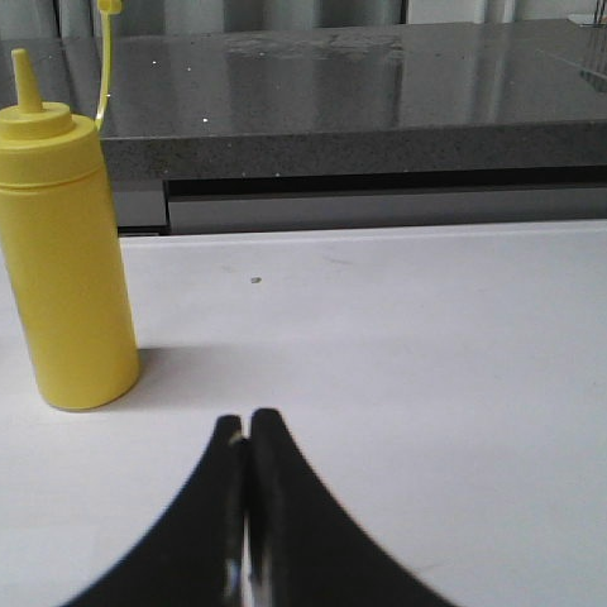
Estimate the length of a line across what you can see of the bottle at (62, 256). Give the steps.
Actual size ≈ 20.1 cm
Edge pixels: (14, 49), (98, 405)
Apparent size = √((98 - 14)² + (405 - 49)²) = 366 px
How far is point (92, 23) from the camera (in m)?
1.081
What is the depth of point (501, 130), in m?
0.531
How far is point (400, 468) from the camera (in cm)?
32.9
